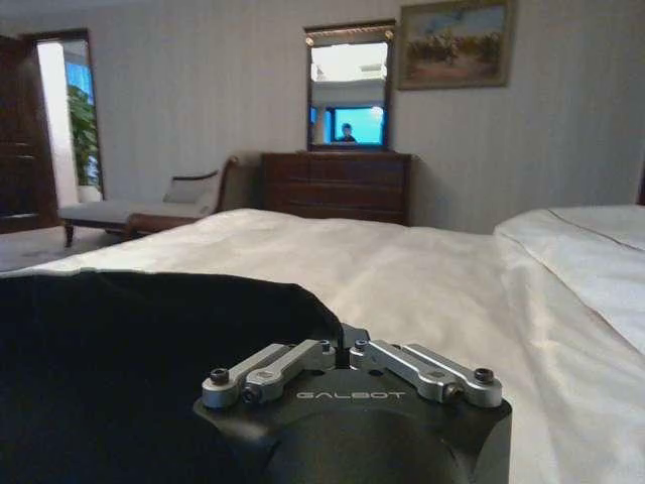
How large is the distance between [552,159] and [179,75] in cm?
315.7

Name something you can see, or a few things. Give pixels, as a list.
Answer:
- cloth [131, 342]

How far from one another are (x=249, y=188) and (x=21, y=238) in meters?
2.387

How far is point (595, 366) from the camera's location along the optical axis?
1.425 ft

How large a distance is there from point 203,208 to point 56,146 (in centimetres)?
250.3

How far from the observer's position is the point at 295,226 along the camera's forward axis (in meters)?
1.205

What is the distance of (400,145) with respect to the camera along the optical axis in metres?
3.095

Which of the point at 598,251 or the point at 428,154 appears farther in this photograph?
the point at 428,154

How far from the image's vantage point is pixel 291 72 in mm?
3236

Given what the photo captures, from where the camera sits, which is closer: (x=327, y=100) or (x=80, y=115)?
(x=327, y=100)

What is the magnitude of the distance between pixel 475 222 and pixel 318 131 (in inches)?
56.54

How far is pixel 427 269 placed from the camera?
740mm

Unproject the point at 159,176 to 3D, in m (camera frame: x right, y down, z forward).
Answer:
(-1.534, -0.663, 3.814)

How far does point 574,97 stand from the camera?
2681mm

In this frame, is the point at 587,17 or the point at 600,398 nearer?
the point at 600,398

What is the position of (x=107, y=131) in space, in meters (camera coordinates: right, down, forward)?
(-2.093, -1.131, 3.892)

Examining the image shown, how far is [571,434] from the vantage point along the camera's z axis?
1.080 feet

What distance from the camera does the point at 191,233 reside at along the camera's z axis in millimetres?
1113
